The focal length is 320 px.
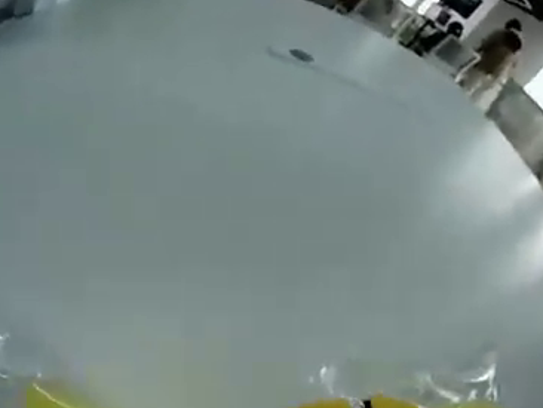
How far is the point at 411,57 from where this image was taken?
0.802 m

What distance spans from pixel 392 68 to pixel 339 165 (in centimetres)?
44.1

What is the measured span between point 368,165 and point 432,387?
196 millimetres

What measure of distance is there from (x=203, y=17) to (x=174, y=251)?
38.2cm

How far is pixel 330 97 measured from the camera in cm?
34.5

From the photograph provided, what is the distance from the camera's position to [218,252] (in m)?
0.165

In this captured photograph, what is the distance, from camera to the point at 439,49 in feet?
7.773

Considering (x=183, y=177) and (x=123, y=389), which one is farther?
(x=183, y=177)

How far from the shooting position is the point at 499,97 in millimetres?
1001

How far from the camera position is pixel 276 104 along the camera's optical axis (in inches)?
11.35

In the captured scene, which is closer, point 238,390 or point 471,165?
point 238,390

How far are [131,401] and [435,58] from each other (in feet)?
10.341

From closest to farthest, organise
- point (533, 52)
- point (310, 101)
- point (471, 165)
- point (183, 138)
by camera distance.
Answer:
1. point (183, 138)
2. point (310, 101)
3. point (471, 165)
4. point (533, 52)

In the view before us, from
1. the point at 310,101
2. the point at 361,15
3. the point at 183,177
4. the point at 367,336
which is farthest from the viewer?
the point at 361,15

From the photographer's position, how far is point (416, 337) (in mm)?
166

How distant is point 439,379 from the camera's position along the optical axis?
5.84 inches

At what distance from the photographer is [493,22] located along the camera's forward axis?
4114 millimetres

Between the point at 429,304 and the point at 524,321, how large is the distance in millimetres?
137

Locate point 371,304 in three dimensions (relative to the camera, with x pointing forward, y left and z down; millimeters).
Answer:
(173, -59, 60)

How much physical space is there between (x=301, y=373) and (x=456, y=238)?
0.676ft

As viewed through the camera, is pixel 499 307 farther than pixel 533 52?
No

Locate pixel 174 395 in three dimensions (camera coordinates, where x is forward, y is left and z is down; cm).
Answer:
(11.0, 4.6, 7.5)

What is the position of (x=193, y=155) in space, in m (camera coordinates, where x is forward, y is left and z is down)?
(0.207, 0.054, -0.033)
